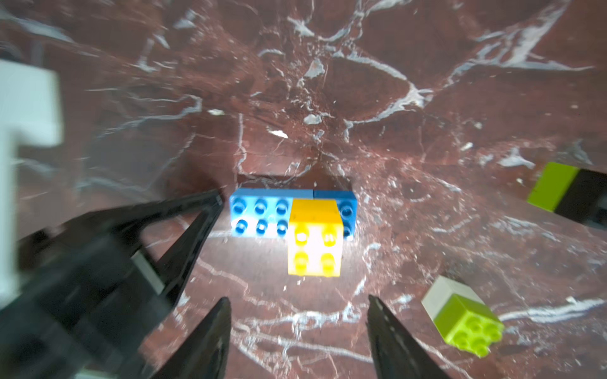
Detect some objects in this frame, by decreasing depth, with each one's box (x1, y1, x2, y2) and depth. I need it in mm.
- blue toy brick: [314, 190, 358, 240], 162 mm
- green and white toy brick: [422, 276, 504, 358], 162 mm
- blue toy brick: [230, 188, 314, 238], 160 mm
- yellow toy brick: [287, 199, 343, 277], 123 mm

